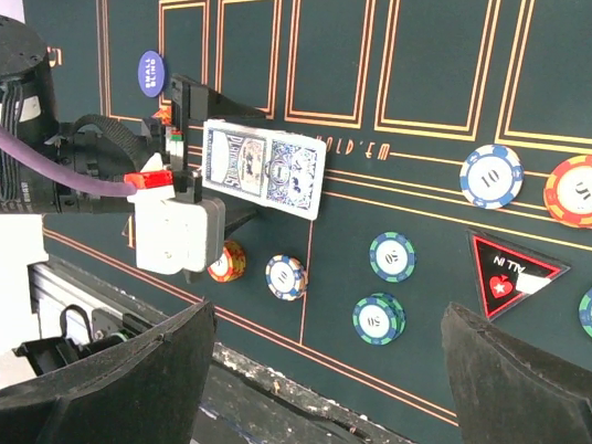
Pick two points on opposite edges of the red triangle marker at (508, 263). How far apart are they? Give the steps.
Actual size ≈ 4.6 cm
Edge pixels: (491, 235), (529, 295)
Apparent size = √((529 − 491)² + (295 − 235)²) = 71 px
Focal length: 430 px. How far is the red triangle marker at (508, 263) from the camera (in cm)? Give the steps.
Depth = focal length × actual size ÷ apparent size = 430 × 4.6 ÷ 71 = 27.9 cm
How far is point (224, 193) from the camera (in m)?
0.443
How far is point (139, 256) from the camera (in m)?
0.253
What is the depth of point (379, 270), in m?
0.351
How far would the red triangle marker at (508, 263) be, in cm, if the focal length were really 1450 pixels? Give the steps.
Depth = focal length × actual size ÷ apparent size = 1450 × 4.6 ÷ 71 = 93.9 cm
